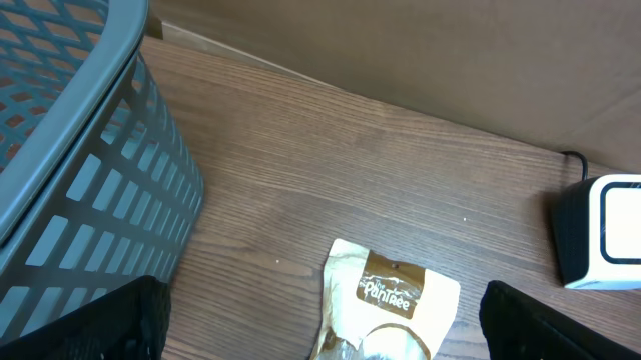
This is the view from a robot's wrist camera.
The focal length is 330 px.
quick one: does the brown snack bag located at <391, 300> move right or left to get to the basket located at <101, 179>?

left

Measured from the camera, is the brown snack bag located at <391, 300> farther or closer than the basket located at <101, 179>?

farther

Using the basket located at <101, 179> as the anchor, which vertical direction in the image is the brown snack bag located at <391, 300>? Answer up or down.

down

